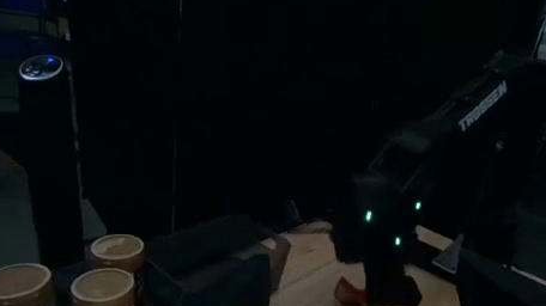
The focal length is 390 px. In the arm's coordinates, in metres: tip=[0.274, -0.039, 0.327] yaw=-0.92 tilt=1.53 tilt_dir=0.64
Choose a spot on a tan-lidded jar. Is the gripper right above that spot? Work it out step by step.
Tan-lidded jar: pixel (16, 289)
Going straight down, the gripper lands: below the picture
Error right in the picture: about -0.269 m
Error up in the picture: about 0.218 m
Picture right, in the arm's axes = (cos(yaw), sin(yaw)) = (cos(-0.92), sin(-0.92)) = (0.606, -0.796)
Picture up, in the arm's axes = (-sin(yaw), cos(yaw)) = (0.796, 0.606)
Move = error right * picture right + error up * picture up = -0.269 * (0.606, -0.796) + 0.218 * (0.796, 0.606) = (0.011, 0.346) m
Target = tip + move = (0.274, -0.039) + (0.011, 0.346) = (0.285, 0.307) m
Length of the move = sqrt(0.011^2 + 0.346^2) = 0.346 m
Lined up (within 0.02 m)? 0.346 >= 0.02, so no
